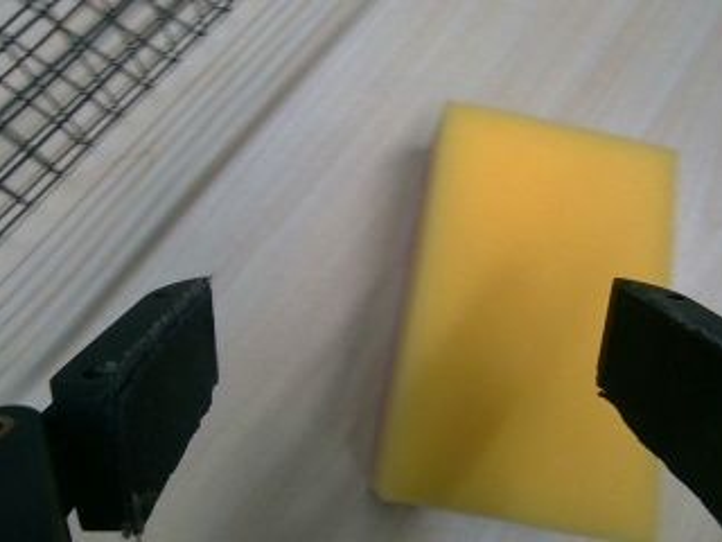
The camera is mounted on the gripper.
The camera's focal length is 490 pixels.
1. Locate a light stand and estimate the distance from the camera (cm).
I can't tell, because I don't see any light stand.
2. nearer the camera? the sponge located at (544, 317) or the spot at pixel (371, 376)
Use a full sentence.
In the comparison between the sponge located at (544, 317) and the spot at pixel (371, 376), the closer to the camera is the sponge located at (544, 317).
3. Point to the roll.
No roll in view, so I can't say.
